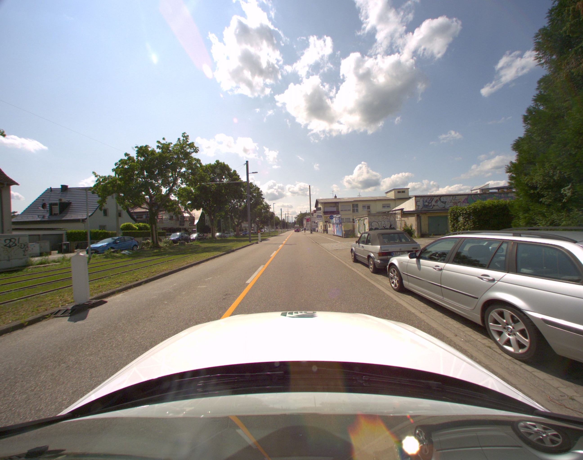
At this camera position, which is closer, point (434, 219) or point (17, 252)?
point (17, 252)

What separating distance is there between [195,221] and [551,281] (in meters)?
69.4

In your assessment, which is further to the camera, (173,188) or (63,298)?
(173,188)

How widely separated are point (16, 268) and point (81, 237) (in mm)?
20638

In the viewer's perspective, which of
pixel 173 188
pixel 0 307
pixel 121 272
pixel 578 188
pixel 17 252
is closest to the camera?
pixel 0 307

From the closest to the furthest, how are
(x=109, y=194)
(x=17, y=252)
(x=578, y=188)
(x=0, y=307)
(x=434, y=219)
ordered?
(x=0, y=307)
(x=578, y=188)
(x=17, y=252)
(x=109, y=194)
(x=434, y=219)

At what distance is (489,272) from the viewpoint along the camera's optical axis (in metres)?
2.82

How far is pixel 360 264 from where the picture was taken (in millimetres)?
8865

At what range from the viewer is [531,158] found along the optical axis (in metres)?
8.36

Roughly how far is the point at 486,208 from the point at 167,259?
66.5 ft

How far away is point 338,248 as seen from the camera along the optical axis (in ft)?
51.3

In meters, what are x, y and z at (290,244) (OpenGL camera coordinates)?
(-0.52, -1.45, -20.29)

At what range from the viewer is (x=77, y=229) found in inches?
1170

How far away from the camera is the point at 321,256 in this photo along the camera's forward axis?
38.1 feet

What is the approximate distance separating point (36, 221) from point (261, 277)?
4044 centimetres

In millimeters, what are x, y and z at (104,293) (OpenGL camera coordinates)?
(-5136, -1710, -5852)

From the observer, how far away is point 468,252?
350 centimetres

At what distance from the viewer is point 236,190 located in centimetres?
3661

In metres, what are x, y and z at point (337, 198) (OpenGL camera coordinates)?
(10.37, 7.44, -54.09)

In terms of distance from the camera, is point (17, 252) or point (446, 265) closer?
point (446, 265)

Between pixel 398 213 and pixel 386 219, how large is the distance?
2792mm

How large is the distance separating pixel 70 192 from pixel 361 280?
45.8 metres

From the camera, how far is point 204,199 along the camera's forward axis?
33848mm
